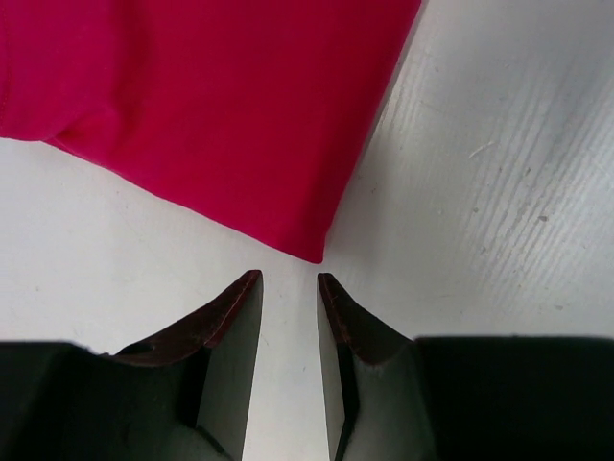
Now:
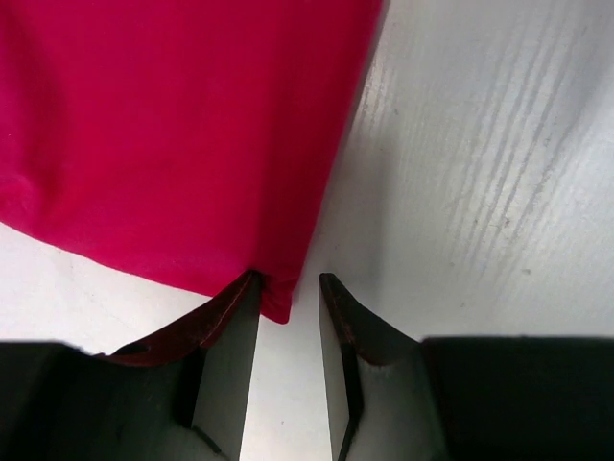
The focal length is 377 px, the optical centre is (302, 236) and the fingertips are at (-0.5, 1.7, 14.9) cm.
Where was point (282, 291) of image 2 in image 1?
[317, 234]
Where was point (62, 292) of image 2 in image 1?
[114, 232]
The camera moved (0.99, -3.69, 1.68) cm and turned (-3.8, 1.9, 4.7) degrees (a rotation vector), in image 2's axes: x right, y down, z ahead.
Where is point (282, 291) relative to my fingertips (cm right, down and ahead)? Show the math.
Match in image 1: (317, 234)
Lens distortion: small
With the camera's turn undone = (317, 234) rotated by (3.8, -1.9, -4.7) degrees = (303, 208)
Parallax in y = 208 - 291 = -83 px
Pixels from centre = 208 - 236 = -28 px
Depth = (focal length * move down - pixels from centre * move ahead) / parallax = (377 * (-3.69) - (-28) * 1.68) / (-83) = (-1391.13 - (-47.04)) / (-83) = -1344.09 / (-83) = 16.2 cm
Right of the camera = (x - centre x) * depth / focal length = (282 - 302) * 16.2 / 377 = -0.9 cm
Down from the camera = (y - centre y) * depth / focal length = (291 - 236) * 16.2 / 377 = 2.4 cm
From the fingertips = (right, down, depth) - fingertips = (-0.9, 2.4, 16.2) - (-0.5, 1.7, 14.9) = (-0.4, 0.7, 1.3) cm
Between the fingers? maybe
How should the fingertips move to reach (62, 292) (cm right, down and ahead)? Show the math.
Match in image 1: (114, 232)
Lens distortion: small
With the camera's turn undone = (114, 232) rotated by (3.8, -1.9, -4.7) degrees = (97, 223)
Parallax in y = 223 - 292 = -69 px
Pixels from centre = 223 - 236 = -13 px
Depth = (focal length * move down - pixels from centre * move ahead) / parallax = (377 * (-3.69) - (-13) * 1.68) / (-69) = (-1391.13 - (-21.84)) / (-69) = -1369.29 / (-69) = 19.8 cm
Right of the camera ~ -12.8 cm
Down from the camera ~ 3.0 cm
From the fingertips = (right, down, depth) - fingertips = (-12.8, 3.0, 19.8) - (-0.5, 1.7, 14.9) = (-12.3, 1.3, 4.9) cm
Between the fingers? no
